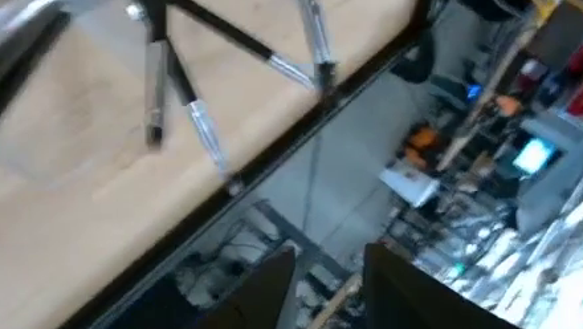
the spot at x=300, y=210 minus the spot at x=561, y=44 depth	4.1 feet.
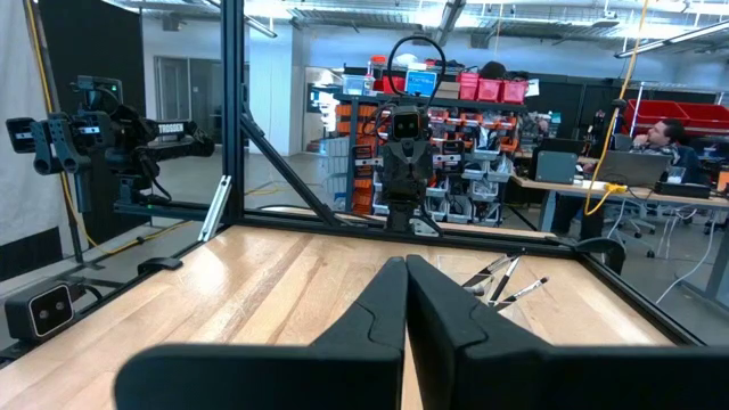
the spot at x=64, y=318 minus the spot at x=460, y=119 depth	-5.7 feet.
